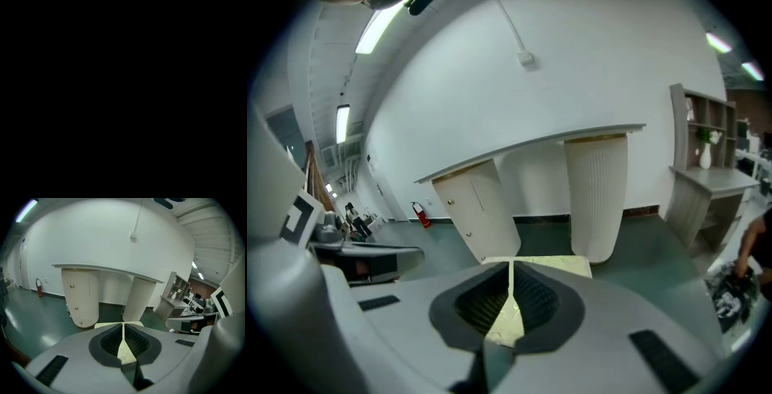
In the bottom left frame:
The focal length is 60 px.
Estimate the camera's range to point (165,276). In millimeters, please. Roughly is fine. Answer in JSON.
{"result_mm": 1030}
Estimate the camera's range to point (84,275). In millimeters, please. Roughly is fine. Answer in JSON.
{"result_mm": 375}
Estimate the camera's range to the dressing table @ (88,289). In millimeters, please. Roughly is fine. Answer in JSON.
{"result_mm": 453}
